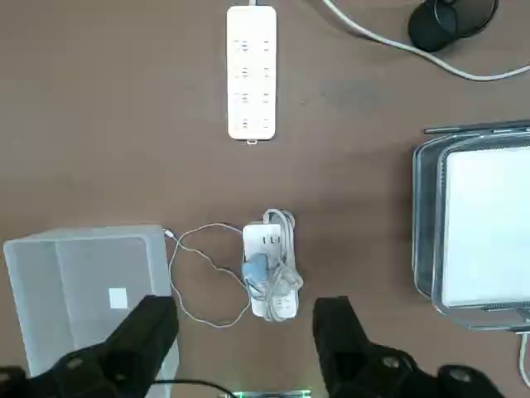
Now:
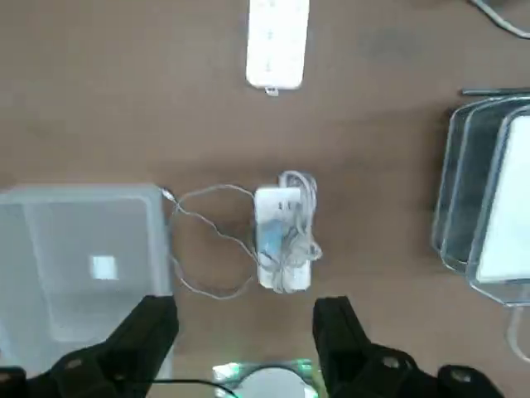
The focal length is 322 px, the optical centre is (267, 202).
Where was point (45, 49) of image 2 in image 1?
[75, 123]
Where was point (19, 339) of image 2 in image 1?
[46, 360]
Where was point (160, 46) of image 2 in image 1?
[160, 113]
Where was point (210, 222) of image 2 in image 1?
[207, 257]
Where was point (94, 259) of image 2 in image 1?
[110, 290]
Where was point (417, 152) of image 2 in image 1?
[391, 187]
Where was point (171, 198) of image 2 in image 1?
[173, 236]
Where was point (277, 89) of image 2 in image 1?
[256, 141]
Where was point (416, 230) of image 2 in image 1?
[400, 260]
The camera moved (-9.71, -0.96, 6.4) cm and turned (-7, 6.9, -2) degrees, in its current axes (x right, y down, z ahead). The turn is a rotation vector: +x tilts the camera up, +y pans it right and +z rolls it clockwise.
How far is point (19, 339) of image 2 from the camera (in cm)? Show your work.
Match in image 1: (46, 360)
Lens distortion: small
With the camera's turn undone = (46, 360) rotated by (7, -6.9, 2) degrees = (-8, 317)
Disparity in x = -8 − 19 = -27 px
Pixels from centre = -8 − 267 = -275 px
Depth = (focal length × move right − pixels from centre × move ahead) / disparity = (322 × (-9.71) − (-275) × 6.4) / (-27) = (-3126.62 − (-1760)) / (-27) = -1366.62 / (-27) = 50.6 cm
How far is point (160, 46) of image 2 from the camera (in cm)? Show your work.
Match in image 1: (160, 113)
Lens distortion: small
With the camera's turn undone = (160, 113) rotated by (7, -6.9, 2) degrees = (113, 58)
Disparity in x = 113 − 160 = -47 px
Pixels from centre = 113 − 267 = -154 px
Depth = (focal length × move right − pixels from centre × move ahead) / disparity = (322 × (-9.71) − (-154) × 6.4) / (-47) = (-3126.62 − (-985.6)) / (-47) = -2141.02 / (-47) = 45.6 cm
